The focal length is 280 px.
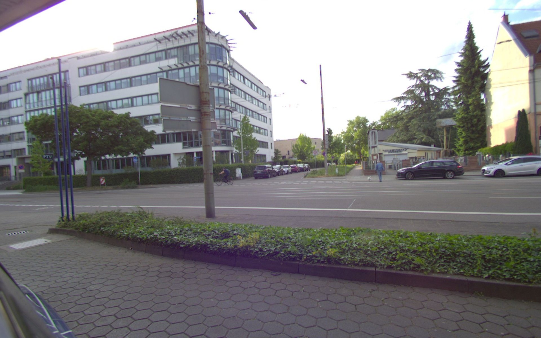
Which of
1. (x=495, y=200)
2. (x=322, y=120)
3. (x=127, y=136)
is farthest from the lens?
(x=127, y=136)

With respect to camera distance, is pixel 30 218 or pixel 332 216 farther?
pixel 30 218

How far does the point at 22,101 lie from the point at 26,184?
21186 millimetres

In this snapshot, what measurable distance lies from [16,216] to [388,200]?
17249mm

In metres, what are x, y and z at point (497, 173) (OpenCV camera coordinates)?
(17.48, 0.39, 21.28)

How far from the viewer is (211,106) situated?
9842 mm

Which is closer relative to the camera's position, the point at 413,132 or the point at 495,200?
the point at 495,200

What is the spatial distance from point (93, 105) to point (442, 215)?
53.1 meters

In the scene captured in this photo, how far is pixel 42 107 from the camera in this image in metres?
50.3

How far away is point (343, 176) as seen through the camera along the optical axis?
97.0 feet

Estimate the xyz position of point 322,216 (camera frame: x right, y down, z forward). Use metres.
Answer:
(1.89, 1.58, 9.49)

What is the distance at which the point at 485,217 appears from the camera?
26.2 ft

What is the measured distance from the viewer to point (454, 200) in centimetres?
1082

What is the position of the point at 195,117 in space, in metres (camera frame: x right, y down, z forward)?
(-2.35, -1.65, 9.36)

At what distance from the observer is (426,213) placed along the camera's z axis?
8765 millimetres

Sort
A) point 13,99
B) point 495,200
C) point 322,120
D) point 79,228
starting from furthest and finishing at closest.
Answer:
1. point 13,99
2. point 322,120
3. point 495,200
4. point 79,228

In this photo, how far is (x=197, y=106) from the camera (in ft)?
31.0

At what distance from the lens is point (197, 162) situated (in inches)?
1527

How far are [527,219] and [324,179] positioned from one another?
20.3m

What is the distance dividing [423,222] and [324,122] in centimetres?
2417

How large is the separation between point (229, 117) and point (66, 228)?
120 feet

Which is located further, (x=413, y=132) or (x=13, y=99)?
(x=413, y=132)

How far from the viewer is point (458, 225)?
6742 millimetres
